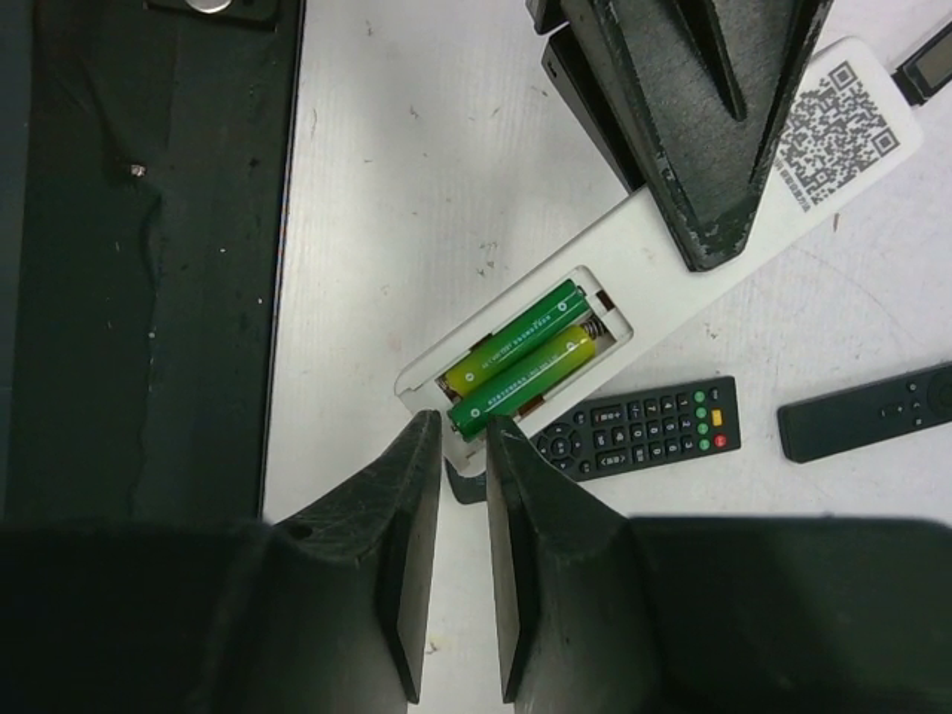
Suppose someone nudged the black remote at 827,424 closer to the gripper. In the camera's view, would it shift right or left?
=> Left
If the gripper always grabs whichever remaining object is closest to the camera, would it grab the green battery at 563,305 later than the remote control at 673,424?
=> No
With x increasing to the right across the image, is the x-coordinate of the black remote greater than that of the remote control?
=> Yes
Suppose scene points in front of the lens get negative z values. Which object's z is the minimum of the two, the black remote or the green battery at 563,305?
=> The black remote
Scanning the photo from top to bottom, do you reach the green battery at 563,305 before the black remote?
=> Yes
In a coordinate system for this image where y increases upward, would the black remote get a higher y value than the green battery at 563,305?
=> No
